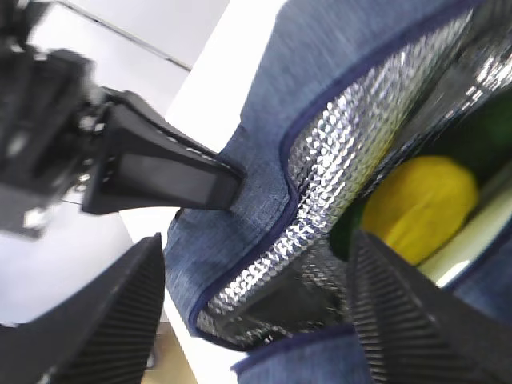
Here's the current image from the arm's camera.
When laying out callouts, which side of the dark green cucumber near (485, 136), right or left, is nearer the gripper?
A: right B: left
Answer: B
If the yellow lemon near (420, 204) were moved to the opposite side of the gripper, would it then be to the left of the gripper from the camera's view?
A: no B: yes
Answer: B
